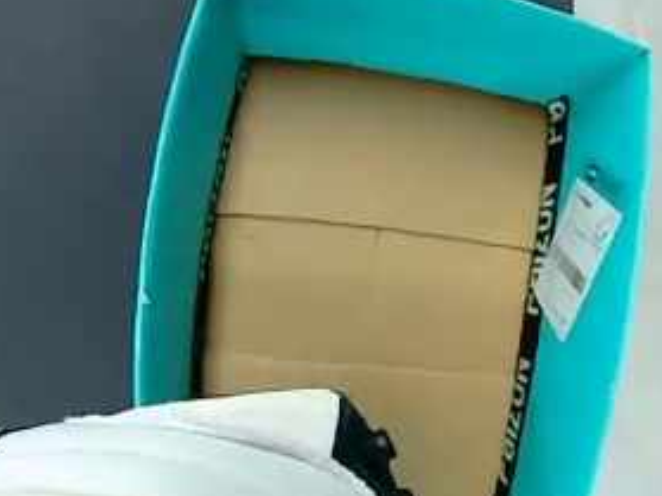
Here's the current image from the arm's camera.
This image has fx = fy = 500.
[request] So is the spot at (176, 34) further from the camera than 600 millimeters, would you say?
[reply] nope
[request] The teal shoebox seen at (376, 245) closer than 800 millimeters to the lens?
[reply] yep
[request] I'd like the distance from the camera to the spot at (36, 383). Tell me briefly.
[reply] Its depth is about 394 millimeters.
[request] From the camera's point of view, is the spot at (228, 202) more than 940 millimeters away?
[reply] nope
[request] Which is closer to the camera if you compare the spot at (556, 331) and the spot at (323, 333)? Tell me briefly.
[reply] The closer one is the spot at (556, 331).
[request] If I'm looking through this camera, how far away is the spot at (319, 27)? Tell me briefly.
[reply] Its depth is about 348 millimeters.
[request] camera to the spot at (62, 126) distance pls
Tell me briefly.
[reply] Estimated at 407 millimeters.
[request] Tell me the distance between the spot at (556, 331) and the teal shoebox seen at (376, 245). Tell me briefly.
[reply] roughly 159 millimeters
